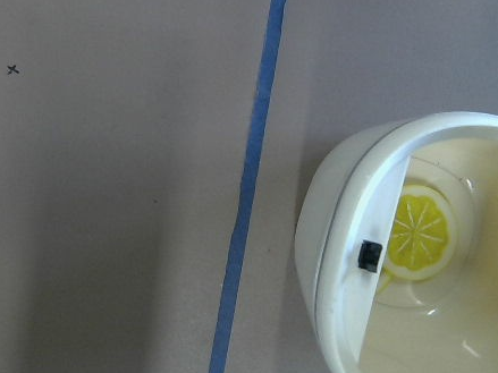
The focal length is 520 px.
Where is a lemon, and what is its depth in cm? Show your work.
Position in the image: (421, 247)
Edges: (412, 281), (435, 190)
Apparent span = sqrt((435 - 412)**2 + (281 - 190)**2) = 94 px
Actual span ~ 6.1 cm
Distance = focal length * actual span / apparent span = 520 * 6.1 / 94 = 33.7 cm
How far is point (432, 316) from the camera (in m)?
0.34
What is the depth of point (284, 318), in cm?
34.7
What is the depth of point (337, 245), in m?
0.21
